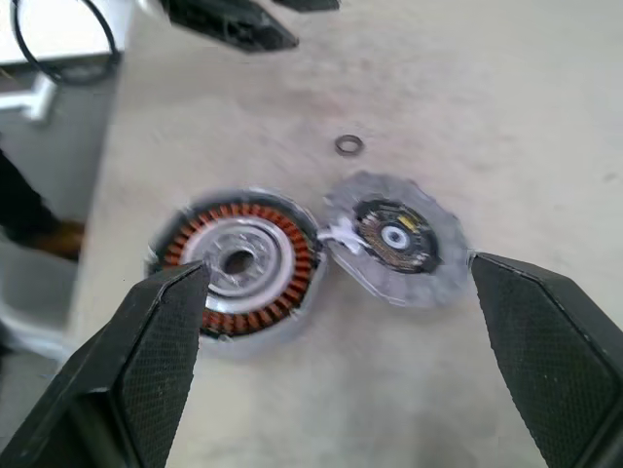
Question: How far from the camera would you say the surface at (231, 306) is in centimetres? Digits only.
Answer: 18.9

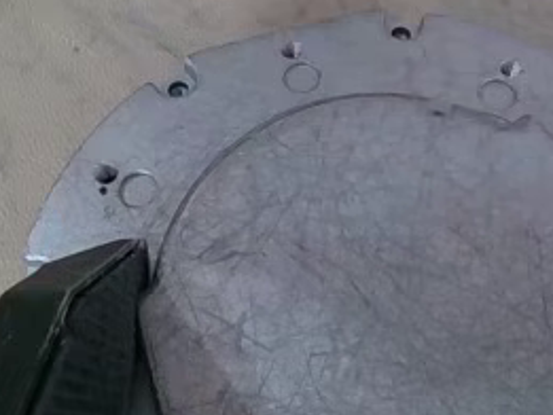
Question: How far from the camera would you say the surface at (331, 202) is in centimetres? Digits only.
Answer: 10.5

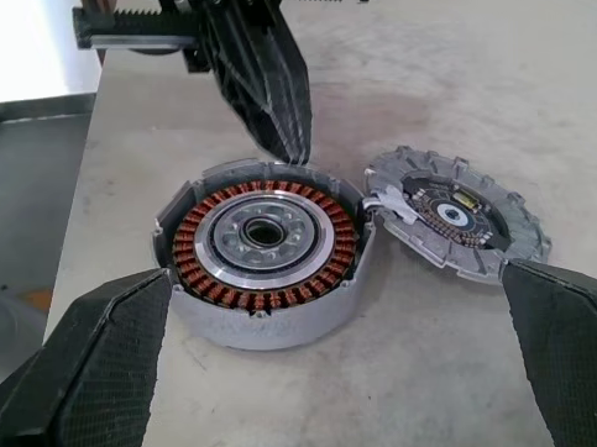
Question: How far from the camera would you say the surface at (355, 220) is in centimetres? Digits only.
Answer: 21.8

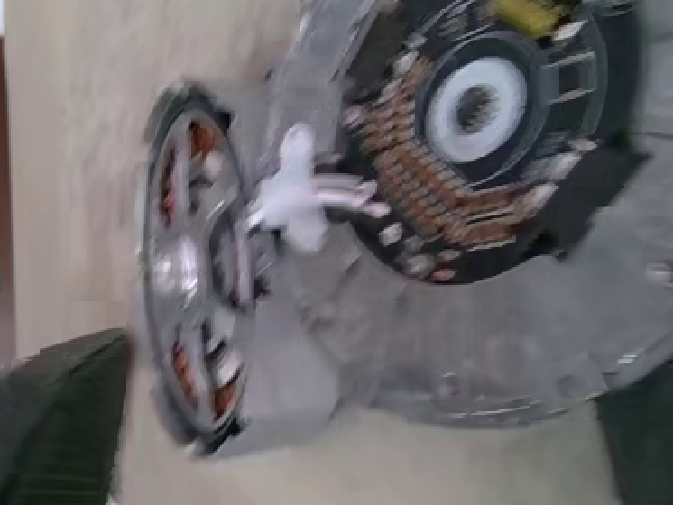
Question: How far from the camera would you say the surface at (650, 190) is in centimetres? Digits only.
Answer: 8.5

